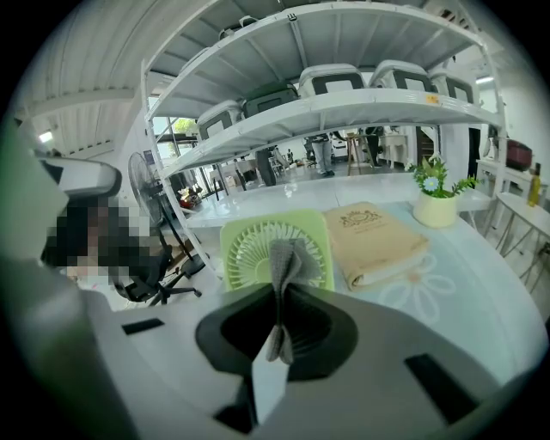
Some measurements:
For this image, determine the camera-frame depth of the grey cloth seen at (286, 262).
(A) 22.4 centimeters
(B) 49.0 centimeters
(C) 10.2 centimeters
(C) 10.2 centimeters
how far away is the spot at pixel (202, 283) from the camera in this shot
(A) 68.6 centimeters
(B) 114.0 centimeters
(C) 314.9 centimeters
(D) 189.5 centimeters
(B) 114.0 centimeters
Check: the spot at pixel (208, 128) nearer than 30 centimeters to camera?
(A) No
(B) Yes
(A) No
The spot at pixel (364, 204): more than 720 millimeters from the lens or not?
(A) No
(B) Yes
(A) No
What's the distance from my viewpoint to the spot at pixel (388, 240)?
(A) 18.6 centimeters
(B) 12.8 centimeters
(A) 18.6 centimeters
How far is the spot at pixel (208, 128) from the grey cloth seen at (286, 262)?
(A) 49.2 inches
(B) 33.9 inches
(B) 33.9 inches
